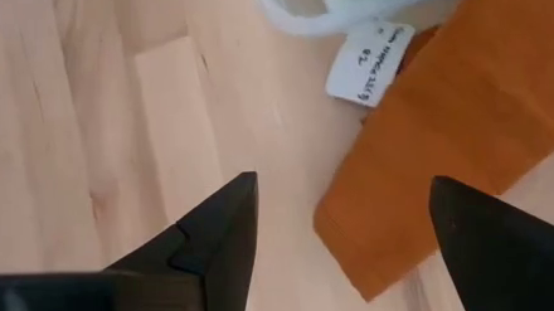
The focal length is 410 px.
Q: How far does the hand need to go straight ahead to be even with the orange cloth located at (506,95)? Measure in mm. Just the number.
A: 60
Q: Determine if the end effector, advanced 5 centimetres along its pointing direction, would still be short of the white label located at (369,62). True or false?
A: true
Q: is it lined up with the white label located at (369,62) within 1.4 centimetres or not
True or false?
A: false
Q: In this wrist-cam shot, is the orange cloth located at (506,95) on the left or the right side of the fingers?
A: right
